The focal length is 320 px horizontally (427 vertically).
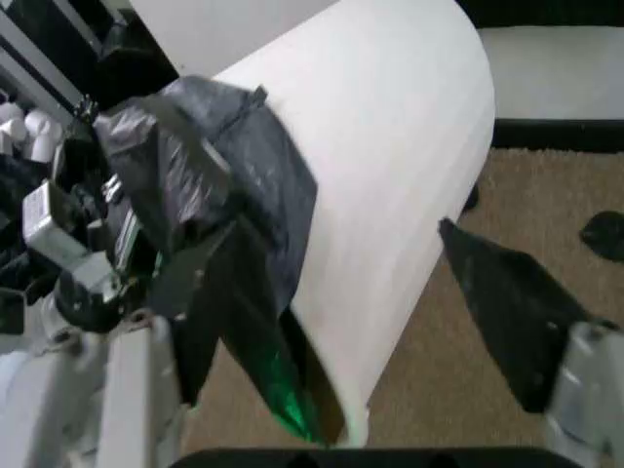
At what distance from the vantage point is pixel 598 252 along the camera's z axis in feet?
1.45

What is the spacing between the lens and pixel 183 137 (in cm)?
15.3

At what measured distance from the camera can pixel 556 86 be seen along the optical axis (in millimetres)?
458

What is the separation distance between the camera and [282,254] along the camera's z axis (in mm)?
143

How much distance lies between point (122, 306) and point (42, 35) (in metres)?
0.99

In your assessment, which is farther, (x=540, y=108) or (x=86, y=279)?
(x=540, y=108)

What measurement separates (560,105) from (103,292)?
0.64 meters

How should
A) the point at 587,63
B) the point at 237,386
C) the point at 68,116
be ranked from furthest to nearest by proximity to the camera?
the point at 68,116
the point at 237,386
the point at 587,63

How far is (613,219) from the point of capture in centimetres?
44.8

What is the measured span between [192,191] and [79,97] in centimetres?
119.0

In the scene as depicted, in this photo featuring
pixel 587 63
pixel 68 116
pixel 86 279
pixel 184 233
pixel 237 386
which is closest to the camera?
pixel 184 233

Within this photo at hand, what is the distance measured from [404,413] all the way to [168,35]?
0.79 m

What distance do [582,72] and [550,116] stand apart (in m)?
0.07

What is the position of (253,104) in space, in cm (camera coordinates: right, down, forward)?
(-2.8, -5.1, 16.3)

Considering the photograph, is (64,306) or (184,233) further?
(64,306)

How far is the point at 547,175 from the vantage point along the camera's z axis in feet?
1.68

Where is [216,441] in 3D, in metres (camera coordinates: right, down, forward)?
(-0.170, 0.285, 0.590)

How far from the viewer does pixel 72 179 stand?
802 millimetres

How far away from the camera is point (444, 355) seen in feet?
1.62

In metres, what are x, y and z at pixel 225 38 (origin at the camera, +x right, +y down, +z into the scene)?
(-0.178, -0.326, 0.684)

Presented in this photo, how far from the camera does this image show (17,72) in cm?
91.4

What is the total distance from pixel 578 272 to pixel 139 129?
55.9 centimetres

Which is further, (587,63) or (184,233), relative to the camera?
(587,63)
